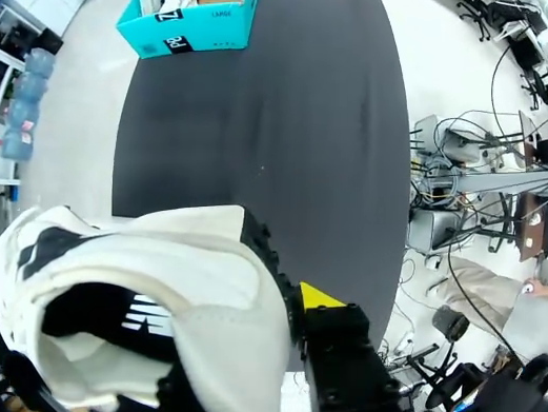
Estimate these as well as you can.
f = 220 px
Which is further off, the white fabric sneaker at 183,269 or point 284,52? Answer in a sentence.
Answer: I think point 284,52.
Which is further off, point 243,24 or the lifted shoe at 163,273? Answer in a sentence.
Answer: I think point 243,24.
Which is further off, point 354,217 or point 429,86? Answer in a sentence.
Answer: I think point 429,86.
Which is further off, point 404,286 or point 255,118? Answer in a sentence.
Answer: I think point 404,286.
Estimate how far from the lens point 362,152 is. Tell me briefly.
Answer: Around 44.9 cm.
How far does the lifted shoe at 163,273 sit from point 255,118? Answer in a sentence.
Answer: I get 41.9 cm.
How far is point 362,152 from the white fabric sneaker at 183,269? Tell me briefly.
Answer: About 46.2 cm, straight-line.
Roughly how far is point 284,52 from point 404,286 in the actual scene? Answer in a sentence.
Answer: I'd say 151.3 cm.
